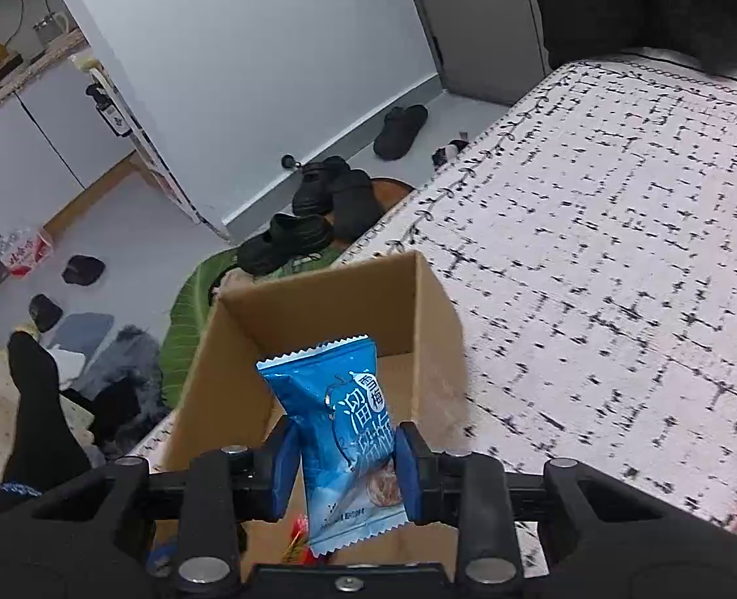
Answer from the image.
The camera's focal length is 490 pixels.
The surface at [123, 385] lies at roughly 112.5cm from the camera.
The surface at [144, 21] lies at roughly 98.1cm from the camera.
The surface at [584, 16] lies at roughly 50.9cm from the camera.
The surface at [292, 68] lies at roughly 129.1cm from the camera.
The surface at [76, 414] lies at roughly 80.0cm from the camera.
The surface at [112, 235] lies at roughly 180.6cm from the camera.
